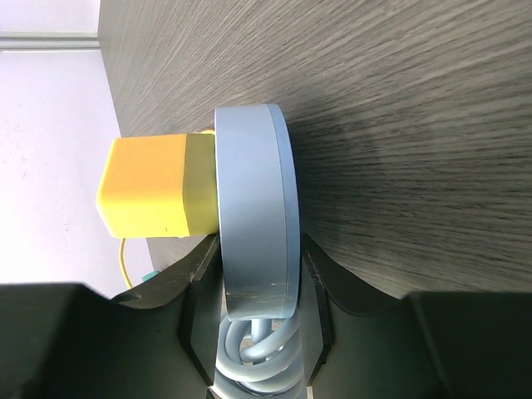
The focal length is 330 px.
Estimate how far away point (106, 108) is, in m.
0.80
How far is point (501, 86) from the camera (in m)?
0.09
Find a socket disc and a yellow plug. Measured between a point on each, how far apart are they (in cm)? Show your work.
Socket disc: pixel (249, 199), depth ≈ 11.1 cm
Yellow plug: pixel (154, 188), depth ≈ 12.2 cm
Difference in the image plane ≈ 3.7 cm
Depth difference = 12.2 − 11.1 = 1.1 cm
Total distance = √(difference in the image plane² + depth difference²) = √(3.7² + 1.1²) = 3.9 cm
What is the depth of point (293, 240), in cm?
11.2
